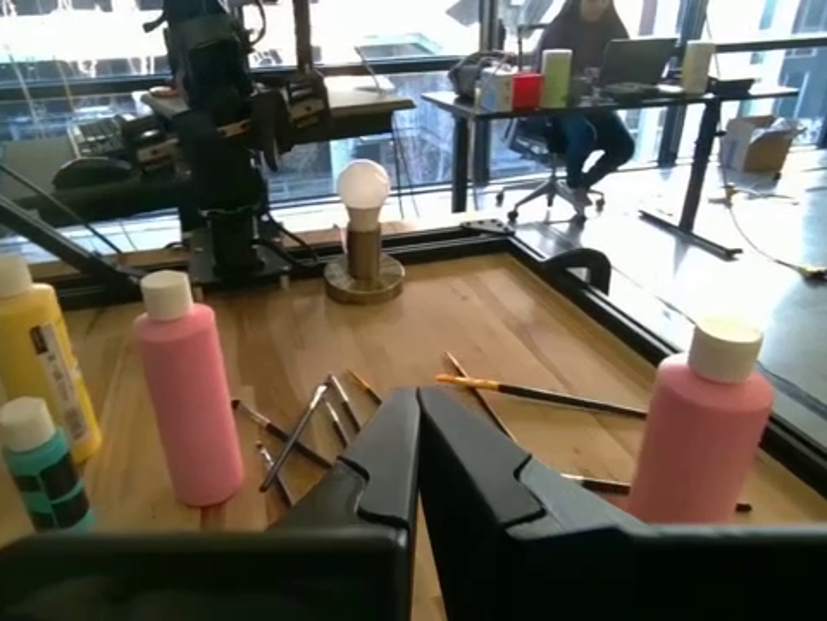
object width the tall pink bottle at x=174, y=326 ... 5 centimetres
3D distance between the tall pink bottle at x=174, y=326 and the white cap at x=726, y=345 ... 28 centimetres
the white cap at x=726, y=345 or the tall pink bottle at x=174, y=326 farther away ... the tall pink bottle
